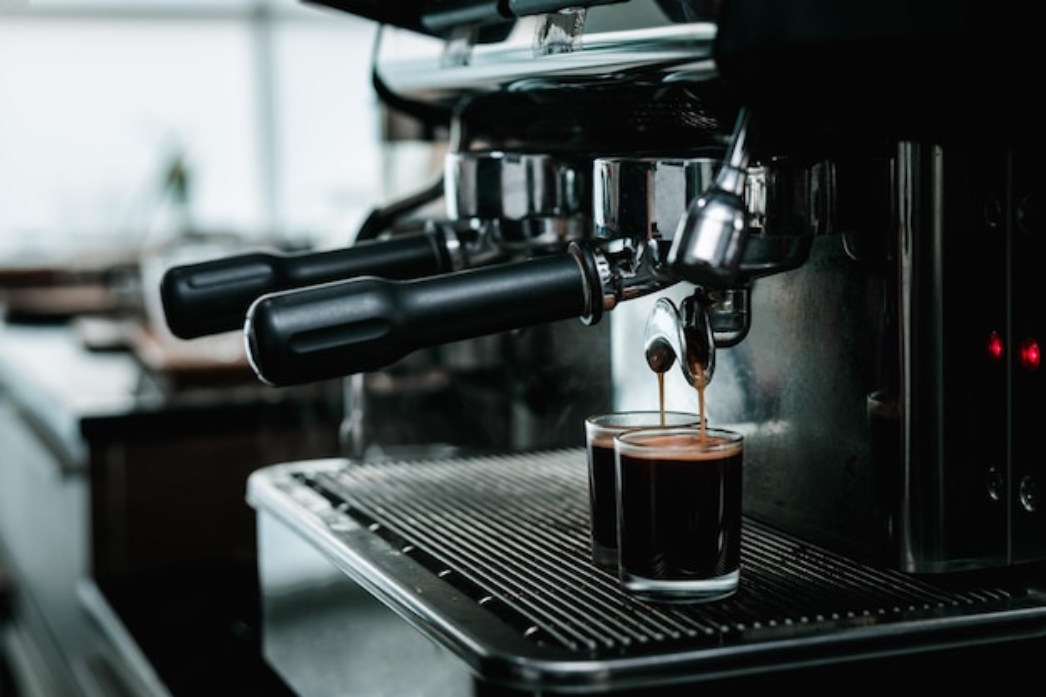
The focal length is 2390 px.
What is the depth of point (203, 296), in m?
0.932
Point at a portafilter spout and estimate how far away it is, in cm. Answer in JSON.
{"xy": [680, 340], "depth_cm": 87.5}
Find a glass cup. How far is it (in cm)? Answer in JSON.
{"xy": [679, 512], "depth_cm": 83.6}
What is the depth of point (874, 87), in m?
0.775
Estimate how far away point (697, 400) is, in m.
0.986
